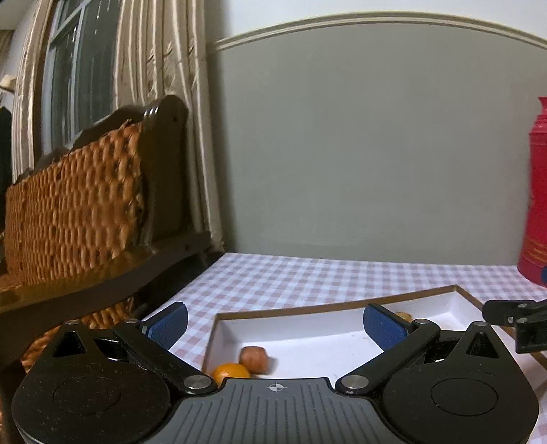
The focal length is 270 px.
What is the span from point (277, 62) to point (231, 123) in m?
0.188

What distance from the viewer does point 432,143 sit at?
470 mm

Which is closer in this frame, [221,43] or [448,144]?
[448,144]

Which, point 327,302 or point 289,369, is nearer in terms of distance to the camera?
point 289,369

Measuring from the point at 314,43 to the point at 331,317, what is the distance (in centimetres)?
56.4

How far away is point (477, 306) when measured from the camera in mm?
255

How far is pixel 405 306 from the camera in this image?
1.000 feet

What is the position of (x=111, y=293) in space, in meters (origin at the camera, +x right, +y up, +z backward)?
(-0.255, -0.108, -0.354)

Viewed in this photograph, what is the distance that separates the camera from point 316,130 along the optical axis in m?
0.558

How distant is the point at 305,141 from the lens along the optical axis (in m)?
0.574

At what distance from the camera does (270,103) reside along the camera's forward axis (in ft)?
1.906

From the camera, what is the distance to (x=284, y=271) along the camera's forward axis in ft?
1.710

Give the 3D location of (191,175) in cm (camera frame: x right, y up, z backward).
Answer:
(-19.8, 11.3, -62.2)

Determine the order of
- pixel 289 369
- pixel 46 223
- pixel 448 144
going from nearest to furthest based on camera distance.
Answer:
1. pixel 289 369
2. pixel 448 144
3. pixel 46 223

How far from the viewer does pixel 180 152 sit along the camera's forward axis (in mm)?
599

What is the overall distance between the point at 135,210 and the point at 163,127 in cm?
19.1

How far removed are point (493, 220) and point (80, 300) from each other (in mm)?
780

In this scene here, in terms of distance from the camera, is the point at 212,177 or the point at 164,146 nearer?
the point at 164,146

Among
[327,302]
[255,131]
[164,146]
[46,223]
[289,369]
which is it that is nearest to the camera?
[289,369]

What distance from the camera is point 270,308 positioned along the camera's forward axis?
392 mm

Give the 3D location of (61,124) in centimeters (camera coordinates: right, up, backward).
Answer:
(-141.5, 68.7, -129.1)

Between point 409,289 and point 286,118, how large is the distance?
0.436 m

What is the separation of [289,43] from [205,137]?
302 mm
